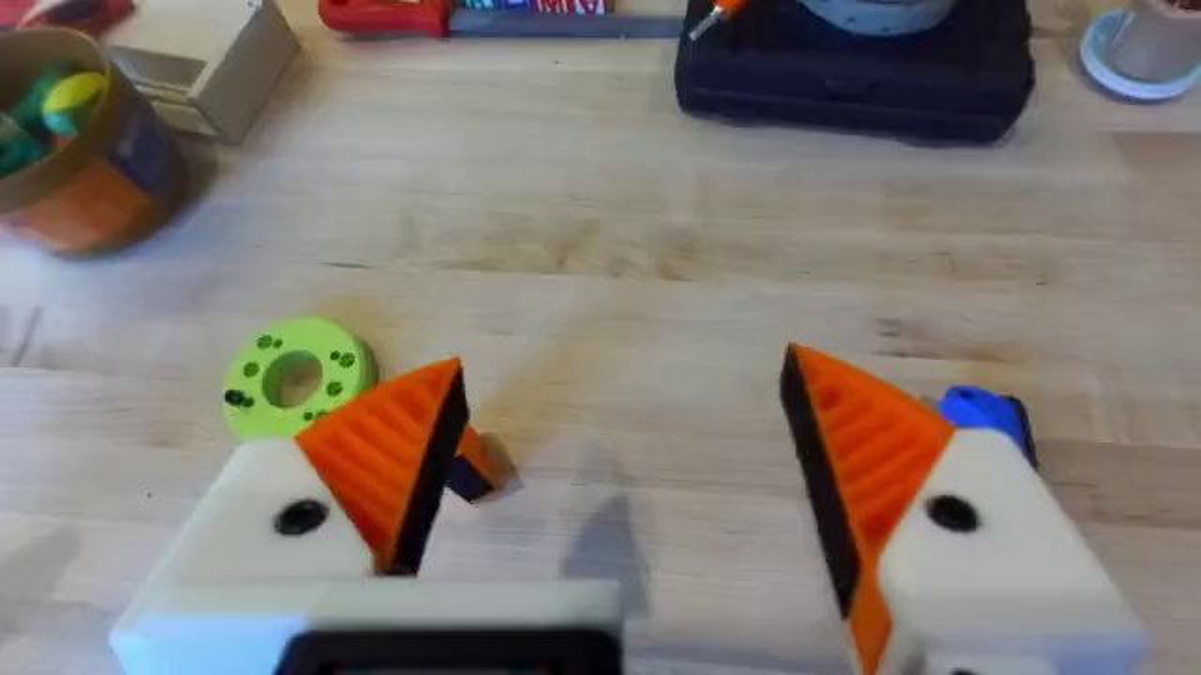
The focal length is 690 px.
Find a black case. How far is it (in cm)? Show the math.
Location: (931, 87)
Opposite edges: (676, 72), (1033, 72)
Span in pixels = 1033 - 676 = 357 px
True span ≈ 22.6 cm
Depth = focal length · true span / span in pixels = 690 · 22.6 / 357 = 43.7 cm
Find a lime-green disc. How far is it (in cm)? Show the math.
Location: (297, 344)
Opposite edges: (225, 415), (352, 335)
Span in pixels = √((352 - 225)² + (415 - 335)²) = 150 px
True span ≈ 8.8 cm
Depth = focal length · true span / span in pixels = 690 · 8.8 / 150 = 40.5 cm
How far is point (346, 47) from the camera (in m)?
0.570
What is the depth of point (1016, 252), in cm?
44.7
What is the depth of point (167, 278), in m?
0.485
